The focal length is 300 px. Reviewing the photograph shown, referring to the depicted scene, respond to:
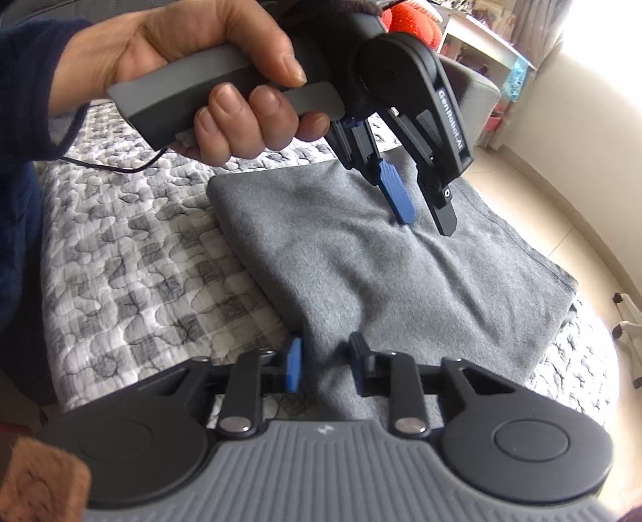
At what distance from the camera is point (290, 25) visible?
116 millimetres

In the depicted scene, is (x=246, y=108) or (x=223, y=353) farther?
(x=223, y=353)

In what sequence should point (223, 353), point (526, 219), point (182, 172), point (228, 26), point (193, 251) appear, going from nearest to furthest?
1. point (228, 26)
2. point (223, 353)
3. point (193, 251)
4. point (182, 172)
5. point (526, 219)

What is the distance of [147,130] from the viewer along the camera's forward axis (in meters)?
0.108

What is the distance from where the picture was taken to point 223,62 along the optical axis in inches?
4.28

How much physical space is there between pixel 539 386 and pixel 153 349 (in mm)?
282

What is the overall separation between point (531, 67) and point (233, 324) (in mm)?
2123

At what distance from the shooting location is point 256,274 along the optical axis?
18.3 centimetres

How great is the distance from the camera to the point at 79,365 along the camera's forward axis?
0.128 metres

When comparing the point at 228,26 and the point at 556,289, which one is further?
the point at 556,289

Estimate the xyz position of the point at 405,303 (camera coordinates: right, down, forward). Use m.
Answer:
(0.054, 0.024, 0.186)

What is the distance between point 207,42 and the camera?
0.342 feet

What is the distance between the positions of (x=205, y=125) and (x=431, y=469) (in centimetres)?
14.6

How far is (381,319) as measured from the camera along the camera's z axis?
0.577 feet

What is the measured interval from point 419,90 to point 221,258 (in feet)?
0.539

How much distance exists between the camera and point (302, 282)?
0.172 m

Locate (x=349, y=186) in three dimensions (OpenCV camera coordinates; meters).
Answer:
(0.024, -0.071, 0.259)

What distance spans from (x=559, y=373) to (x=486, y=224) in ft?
0.557

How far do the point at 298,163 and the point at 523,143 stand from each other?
6.771 ft

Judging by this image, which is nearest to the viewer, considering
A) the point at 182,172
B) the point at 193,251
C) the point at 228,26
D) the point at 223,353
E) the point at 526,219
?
the point at 228,26

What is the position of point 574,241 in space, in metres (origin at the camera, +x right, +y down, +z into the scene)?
(1.501, -0.147, 1.295)

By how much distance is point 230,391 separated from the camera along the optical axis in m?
0.069

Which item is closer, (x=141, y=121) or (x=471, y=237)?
(x=141, y=121)
